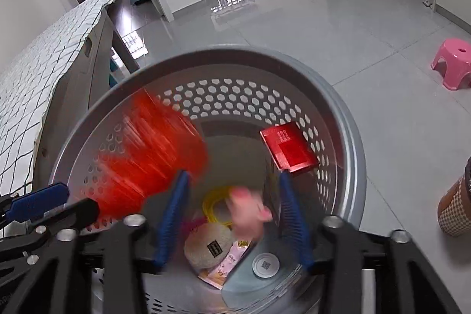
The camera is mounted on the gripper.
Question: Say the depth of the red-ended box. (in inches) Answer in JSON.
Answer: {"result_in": 8}

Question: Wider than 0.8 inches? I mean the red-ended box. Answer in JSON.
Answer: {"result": true}

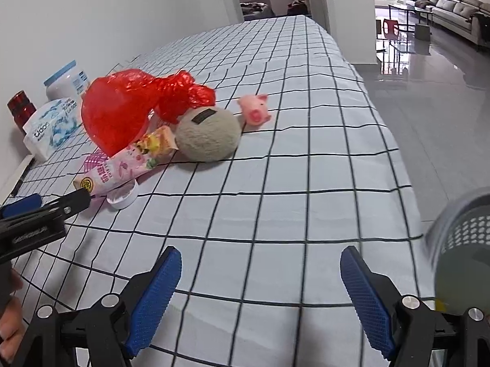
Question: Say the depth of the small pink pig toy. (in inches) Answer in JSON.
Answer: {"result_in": 10}

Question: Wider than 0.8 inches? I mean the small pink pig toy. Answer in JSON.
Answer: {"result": true}

